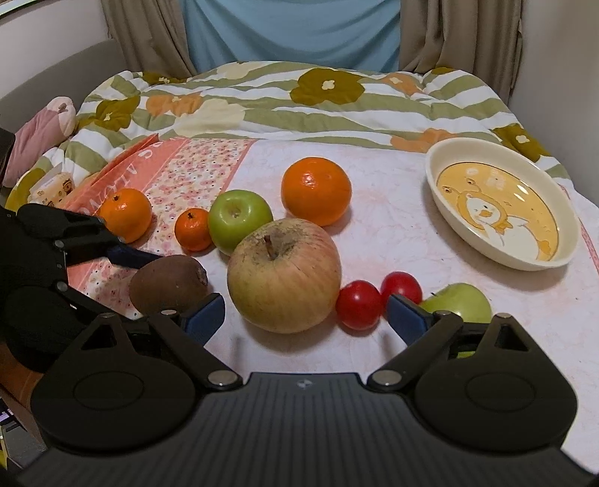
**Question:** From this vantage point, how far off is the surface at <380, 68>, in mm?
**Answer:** 1291

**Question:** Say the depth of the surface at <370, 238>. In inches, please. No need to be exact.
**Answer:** 9

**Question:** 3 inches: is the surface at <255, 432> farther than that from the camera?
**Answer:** No.

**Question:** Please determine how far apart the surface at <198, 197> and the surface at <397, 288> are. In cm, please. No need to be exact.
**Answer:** 22

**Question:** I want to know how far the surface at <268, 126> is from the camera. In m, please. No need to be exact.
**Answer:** 0.76

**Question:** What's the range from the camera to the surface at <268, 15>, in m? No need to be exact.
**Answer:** 1.13

